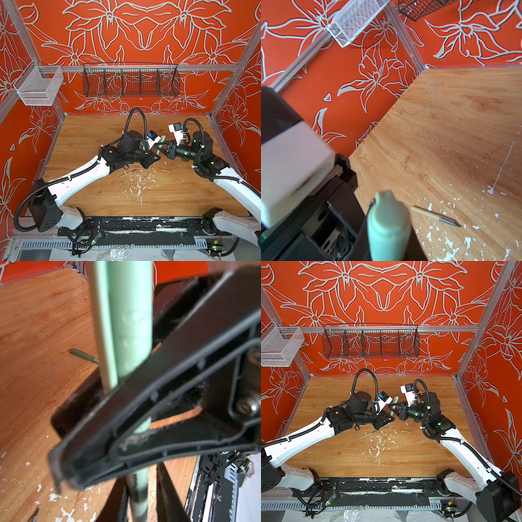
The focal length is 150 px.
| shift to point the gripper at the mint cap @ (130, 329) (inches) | 0.1 left, then 3.3 up |
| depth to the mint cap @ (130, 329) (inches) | 1.5 |
